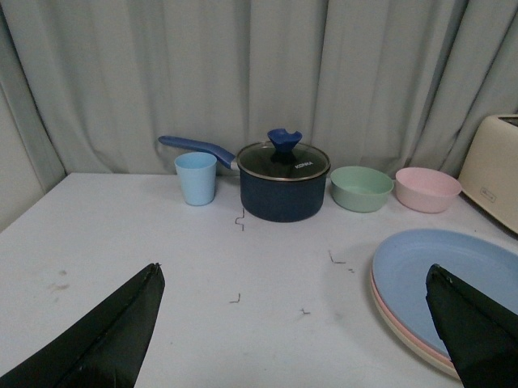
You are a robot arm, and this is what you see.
1. What's the fingertip-to-target distance if the target is the blue plate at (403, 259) in centimeters? Return JSON.
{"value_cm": 42.4}
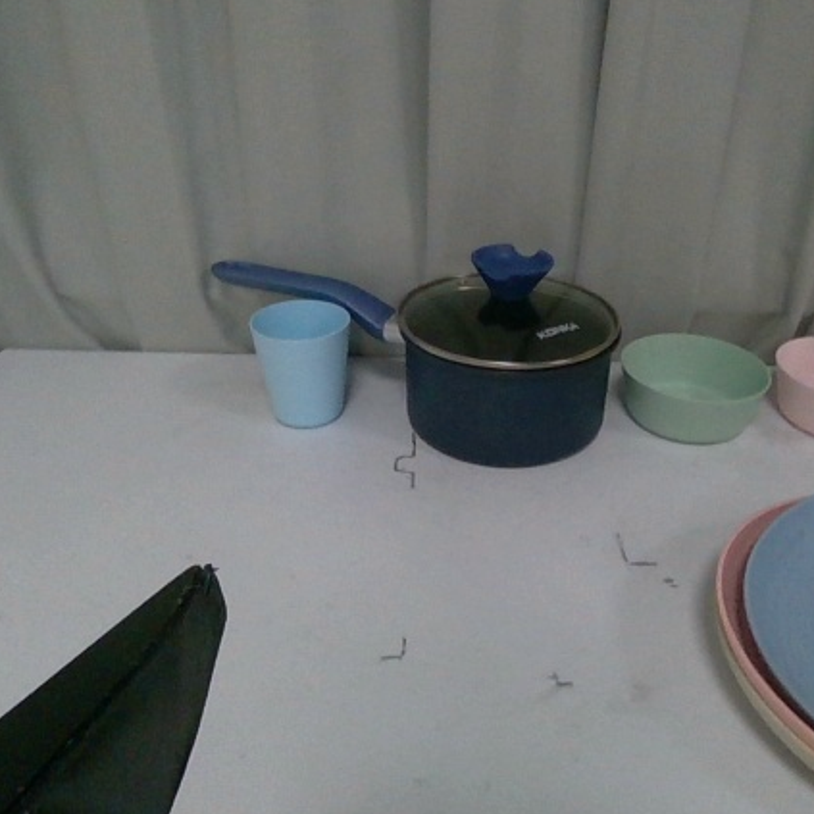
2. What's the fingertip-to-target distance if the target is the pink plate at (782, 716) in centimeters? Return JSON.
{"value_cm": 31.5}
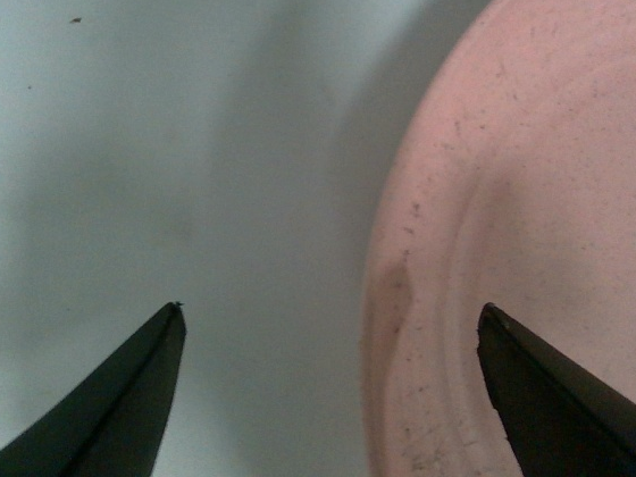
3. What's the fingertip-to-target distance if the target is the pink plate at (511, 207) in centimeters? Return JSON.
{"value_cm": 5.8}
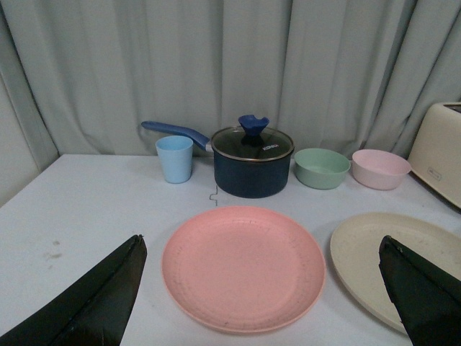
4. What's the fingertip-to-target distance if the target is the beige plate at (356, 239) in centimeters? Return JSON.
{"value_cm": 41.9}
